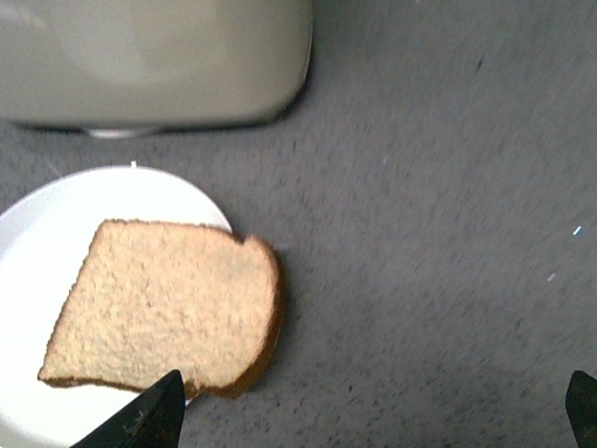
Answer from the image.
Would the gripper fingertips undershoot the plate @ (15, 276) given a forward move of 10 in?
No

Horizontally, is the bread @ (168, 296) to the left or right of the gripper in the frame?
left

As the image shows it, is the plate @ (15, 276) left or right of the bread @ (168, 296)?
left

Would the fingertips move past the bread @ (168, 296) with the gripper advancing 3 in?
No

